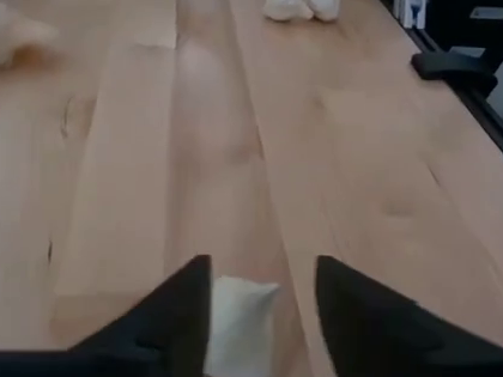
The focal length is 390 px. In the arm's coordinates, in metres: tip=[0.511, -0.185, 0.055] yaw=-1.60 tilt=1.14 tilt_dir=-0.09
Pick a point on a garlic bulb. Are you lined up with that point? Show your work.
Garlic bulb: at (241, 335)
Spot straight below the gripper: (248, 346)
Error right in the picture ~ -0.003 m
Error up in the picture ~ 0.004 m
Picture right, in the arm's axes = (cos(yaw), sin(yaw)) = (cos(-1.60), sin(-1.60)) = (-0.029, -1.000)
Picture up, in the arm's axes = (-sin(yaw), cos(yaw)) = (1.000, -0.029)
Move = error right * picture right + error up * picture up = -0.003 * (-0.029, -1.000) + 0.004 * (1.000, -0.029) = (0.004, 0.003) m
Goal = tip + move = (0.511, -0.185) + (0.004, 0.003) = (0.515, -0.182) m
Length of the move = sqrt(0.004**2 + 0.003**2) = 0.005 m
Lined up (within 0.02 m)? 0.005 < 0.02, so yes
